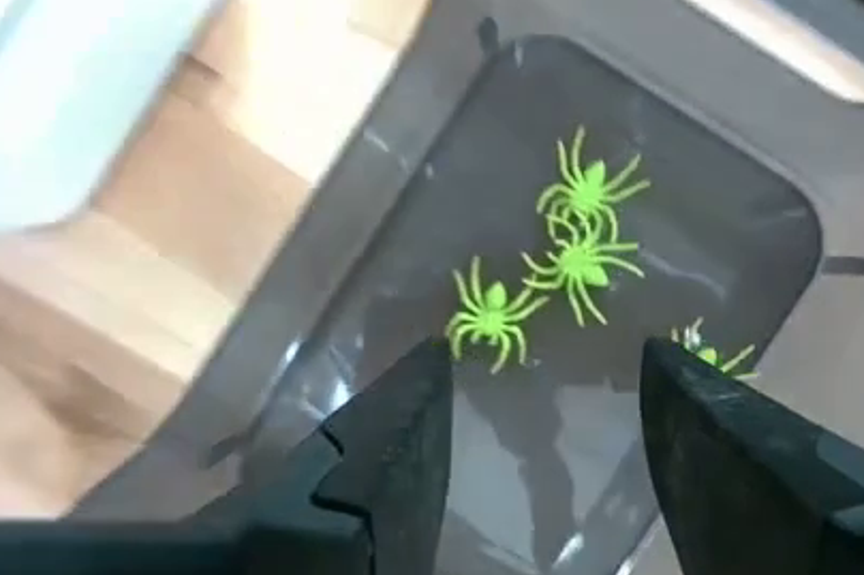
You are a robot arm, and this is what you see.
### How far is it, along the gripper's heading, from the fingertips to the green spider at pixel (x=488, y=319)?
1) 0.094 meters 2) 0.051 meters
1

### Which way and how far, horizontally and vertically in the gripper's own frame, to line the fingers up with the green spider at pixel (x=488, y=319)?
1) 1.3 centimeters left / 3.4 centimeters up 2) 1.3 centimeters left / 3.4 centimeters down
2

